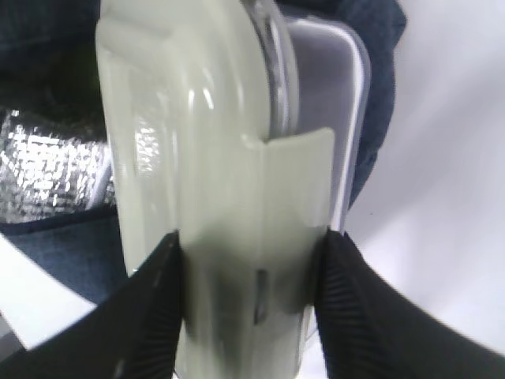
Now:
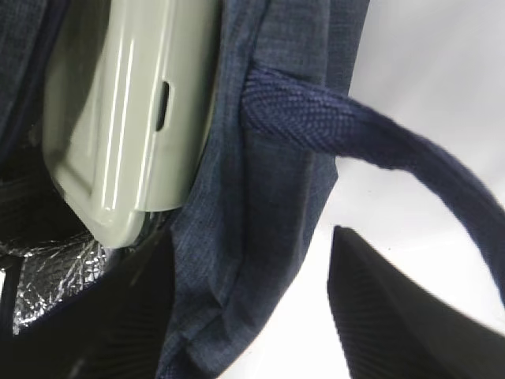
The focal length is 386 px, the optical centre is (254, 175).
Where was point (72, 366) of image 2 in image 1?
on the gripper
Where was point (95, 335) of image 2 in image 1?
on the gripper
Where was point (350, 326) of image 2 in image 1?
on the gripper
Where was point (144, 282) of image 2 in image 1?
on the gripper
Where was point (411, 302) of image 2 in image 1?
on the gripper
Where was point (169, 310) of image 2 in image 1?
on the gripper
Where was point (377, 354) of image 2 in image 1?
on the gripper
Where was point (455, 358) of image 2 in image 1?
on the gripper
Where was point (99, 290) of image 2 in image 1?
on the gripper
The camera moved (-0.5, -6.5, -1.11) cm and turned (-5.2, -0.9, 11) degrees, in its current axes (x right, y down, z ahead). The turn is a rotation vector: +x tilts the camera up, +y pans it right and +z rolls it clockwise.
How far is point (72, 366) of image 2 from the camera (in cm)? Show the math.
Match in image 1: it moves with the camera, so can't triangulate
Depth: about 5.8 cm
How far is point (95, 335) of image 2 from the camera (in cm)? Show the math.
Match in image 1: it moves with the camera, so can't triangulate
Depth: about 6.8 cm
